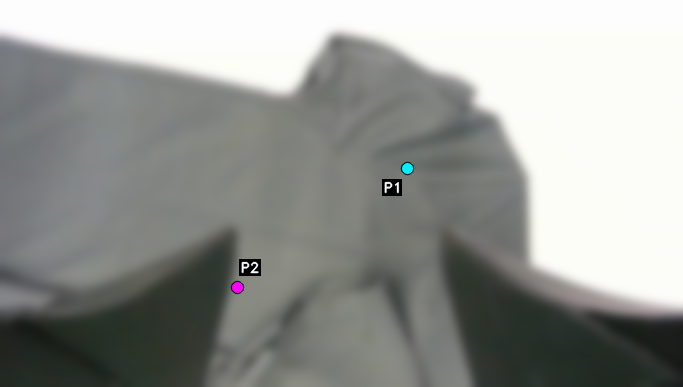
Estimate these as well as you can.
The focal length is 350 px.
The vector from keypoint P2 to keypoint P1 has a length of 162 mm.
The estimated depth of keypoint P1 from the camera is 265 mm.
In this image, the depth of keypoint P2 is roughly 274 mm.
